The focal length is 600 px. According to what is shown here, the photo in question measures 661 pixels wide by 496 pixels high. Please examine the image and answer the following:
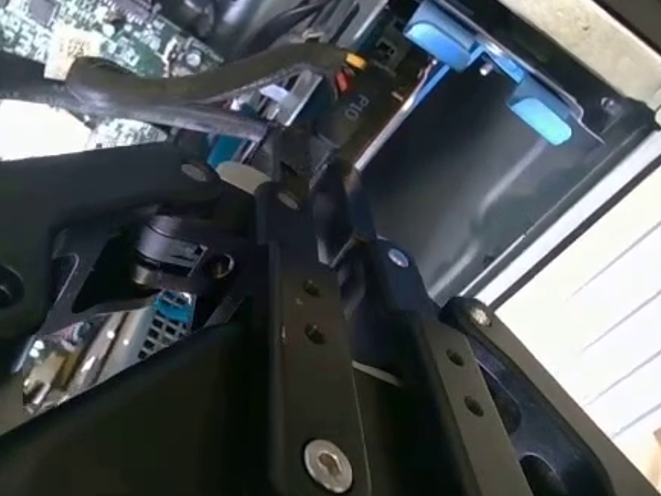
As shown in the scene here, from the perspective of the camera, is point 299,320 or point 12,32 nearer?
point 299,320

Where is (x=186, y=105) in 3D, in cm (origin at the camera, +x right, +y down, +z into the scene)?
(-3.5, -3.5, 14.2)

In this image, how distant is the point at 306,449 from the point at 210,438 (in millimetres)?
12

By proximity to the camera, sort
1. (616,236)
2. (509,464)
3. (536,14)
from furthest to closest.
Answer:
(616,236)
(536,14)
(509,464)

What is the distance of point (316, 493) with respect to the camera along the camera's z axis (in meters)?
0.063

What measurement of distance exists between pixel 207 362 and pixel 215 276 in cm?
2.9

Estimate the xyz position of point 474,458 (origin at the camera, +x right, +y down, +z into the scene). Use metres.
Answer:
(0.017, 0.025, 0.075)

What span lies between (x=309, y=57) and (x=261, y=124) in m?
0.021

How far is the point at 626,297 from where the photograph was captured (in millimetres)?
382

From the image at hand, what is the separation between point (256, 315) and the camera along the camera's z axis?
3.49 inches

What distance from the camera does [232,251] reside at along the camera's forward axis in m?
0.106

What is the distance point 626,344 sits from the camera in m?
0.404

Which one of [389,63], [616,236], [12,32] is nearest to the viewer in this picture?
[389,63]

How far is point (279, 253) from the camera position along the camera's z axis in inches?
3.79

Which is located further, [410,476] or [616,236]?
[616,236]

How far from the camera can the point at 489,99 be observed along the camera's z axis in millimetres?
230

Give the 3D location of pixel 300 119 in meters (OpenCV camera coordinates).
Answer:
(-0.008, -0.035, 0.160)

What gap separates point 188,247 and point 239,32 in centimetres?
20.8

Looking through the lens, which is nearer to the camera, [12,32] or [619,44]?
[619,44]

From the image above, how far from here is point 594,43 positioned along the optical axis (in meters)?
0.128

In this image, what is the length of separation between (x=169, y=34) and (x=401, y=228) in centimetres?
14.4

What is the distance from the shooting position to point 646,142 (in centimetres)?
14.1

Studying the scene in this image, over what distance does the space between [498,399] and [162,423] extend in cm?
6.3
